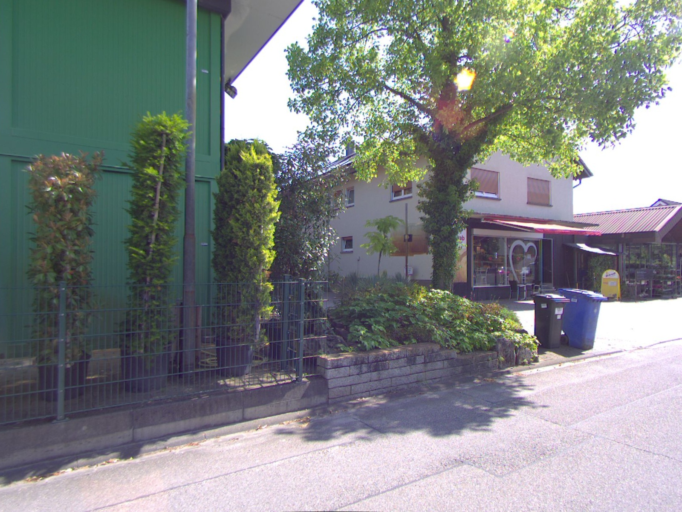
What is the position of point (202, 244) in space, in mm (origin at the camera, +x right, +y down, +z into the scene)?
(-2308, -181, 6960)

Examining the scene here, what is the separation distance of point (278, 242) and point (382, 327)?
6.09ft

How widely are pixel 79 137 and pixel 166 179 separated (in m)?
3.07

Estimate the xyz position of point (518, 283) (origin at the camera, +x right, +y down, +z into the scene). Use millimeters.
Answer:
(8692, 1315, 20676)

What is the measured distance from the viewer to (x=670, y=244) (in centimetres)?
2546

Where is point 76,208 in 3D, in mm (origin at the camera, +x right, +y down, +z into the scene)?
(-2259, -392, 3548)

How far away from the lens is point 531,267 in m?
22.4

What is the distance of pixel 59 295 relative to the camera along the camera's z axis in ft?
11.3

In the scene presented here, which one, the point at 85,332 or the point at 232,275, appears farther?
the point at 85,332

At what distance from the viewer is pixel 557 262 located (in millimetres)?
22139

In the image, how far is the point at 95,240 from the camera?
6.12 m

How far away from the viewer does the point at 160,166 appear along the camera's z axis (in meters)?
3.91

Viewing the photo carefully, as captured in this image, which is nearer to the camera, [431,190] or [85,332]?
[85,332]

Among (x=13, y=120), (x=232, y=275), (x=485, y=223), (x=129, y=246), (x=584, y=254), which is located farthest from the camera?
(x=584, y=254)

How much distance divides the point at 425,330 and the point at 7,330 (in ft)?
18.6

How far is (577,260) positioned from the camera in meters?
23.2

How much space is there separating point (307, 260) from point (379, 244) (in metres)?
4.58

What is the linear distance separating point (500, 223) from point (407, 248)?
999 cm

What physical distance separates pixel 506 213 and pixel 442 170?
9.16m

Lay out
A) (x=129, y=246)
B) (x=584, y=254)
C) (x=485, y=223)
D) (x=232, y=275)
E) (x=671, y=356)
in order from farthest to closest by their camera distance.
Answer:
(x=584, y=254) → (x=485, y=223) → (x=671, y=356) → (x=232, y=275) → (x=129, y=246)

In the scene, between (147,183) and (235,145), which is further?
(235,145)

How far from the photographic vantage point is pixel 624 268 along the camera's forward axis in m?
22.6

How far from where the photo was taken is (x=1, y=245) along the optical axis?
5478 mm
